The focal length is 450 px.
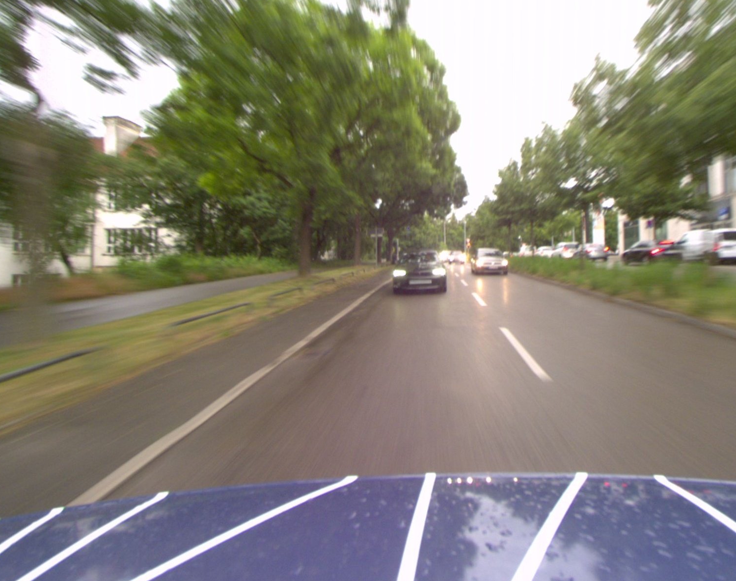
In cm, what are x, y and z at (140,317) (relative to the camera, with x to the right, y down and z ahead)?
(-498, 54, 1102)

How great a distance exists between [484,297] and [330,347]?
6.93m

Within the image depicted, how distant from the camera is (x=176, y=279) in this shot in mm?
17492

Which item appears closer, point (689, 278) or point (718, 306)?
point (718, 306)

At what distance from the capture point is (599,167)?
50.7 feet

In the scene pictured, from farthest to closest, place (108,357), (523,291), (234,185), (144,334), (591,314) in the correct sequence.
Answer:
(234,185) > (523,291) > (591,314) > (144,334) > (108,357)

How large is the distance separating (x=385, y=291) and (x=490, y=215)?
2752cm

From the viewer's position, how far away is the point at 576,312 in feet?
32.4

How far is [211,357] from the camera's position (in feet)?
23.8

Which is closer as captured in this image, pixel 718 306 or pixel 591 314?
pixel 718 306

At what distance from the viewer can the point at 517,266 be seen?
81.4ft

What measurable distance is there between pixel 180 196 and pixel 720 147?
30.6 m

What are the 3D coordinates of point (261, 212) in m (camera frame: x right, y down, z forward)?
(-6.37, -4.94, 28.88)

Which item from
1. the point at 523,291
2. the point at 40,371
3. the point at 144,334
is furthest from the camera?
the point at 523,291

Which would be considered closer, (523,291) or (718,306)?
(718,306)

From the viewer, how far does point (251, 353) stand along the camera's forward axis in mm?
7496

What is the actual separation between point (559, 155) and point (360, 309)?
10633 millimetres

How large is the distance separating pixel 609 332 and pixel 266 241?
26.7 metres

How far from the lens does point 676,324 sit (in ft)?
24.9

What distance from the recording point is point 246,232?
28.7 meters

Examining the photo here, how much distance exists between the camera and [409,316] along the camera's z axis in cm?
1074

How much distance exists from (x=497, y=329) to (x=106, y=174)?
1124 centimetres

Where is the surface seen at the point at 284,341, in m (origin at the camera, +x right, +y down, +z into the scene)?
(-1.39, 0.86, 8.33)
